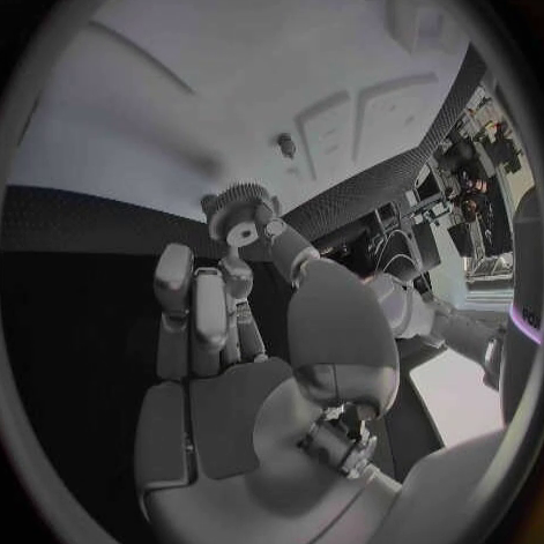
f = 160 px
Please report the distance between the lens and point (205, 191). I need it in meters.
0.159 meters

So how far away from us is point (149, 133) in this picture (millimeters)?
72 millimeters

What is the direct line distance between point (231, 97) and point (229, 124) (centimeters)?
2.0 centimeters

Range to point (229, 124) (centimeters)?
9.8 centimeters

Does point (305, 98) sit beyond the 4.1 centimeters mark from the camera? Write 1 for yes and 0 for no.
1

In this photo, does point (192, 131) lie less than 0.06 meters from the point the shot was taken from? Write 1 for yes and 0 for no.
0

